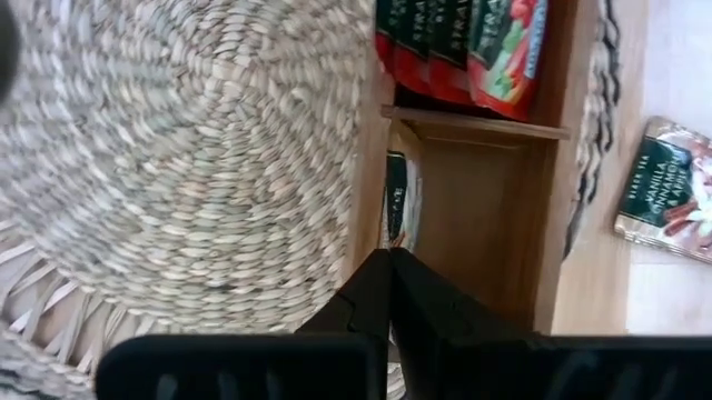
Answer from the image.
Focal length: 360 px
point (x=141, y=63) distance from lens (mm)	166
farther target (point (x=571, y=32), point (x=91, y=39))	point (x=91, y=39)
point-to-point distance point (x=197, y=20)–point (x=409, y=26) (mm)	115
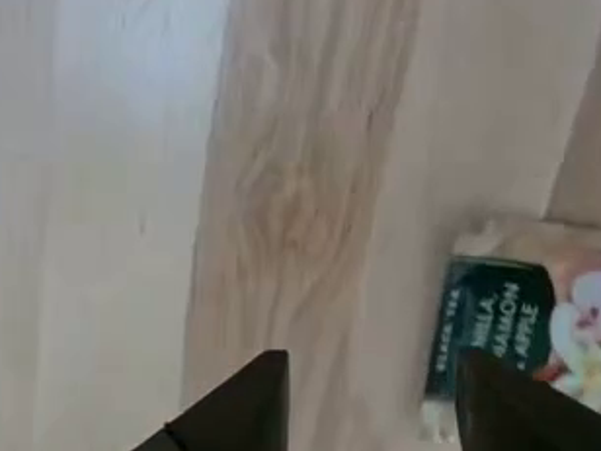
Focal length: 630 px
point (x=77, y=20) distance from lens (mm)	165
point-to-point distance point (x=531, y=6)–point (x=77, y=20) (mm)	113
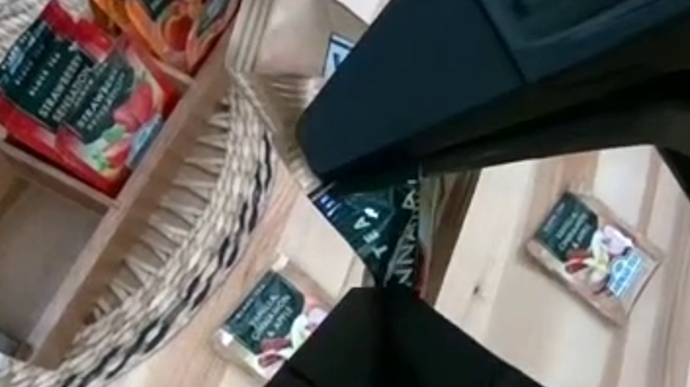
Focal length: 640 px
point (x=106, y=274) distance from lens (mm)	328
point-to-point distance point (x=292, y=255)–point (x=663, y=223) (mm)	248
